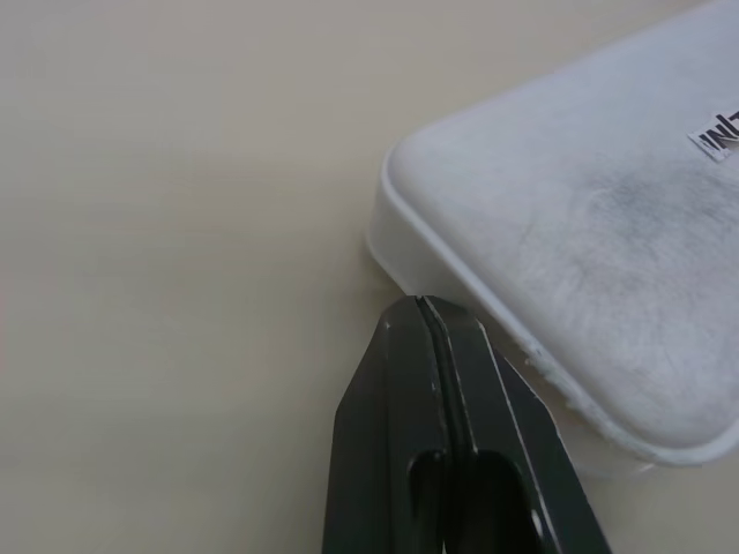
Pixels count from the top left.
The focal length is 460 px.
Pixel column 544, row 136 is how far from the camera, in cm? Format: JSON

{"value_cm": 10.1}

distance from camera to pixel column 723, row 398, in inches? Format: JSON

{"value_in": 3.0}

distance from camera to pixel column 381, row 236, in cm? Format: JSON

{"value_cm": 10.5}

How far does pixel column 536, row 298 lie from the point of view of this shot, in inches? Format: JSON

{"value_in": 3.2}

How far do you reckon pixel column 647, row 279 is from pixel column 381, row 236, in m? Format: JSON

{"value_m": 0.055}

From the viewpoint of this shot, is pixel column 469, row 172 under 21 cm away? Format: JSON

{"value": true}

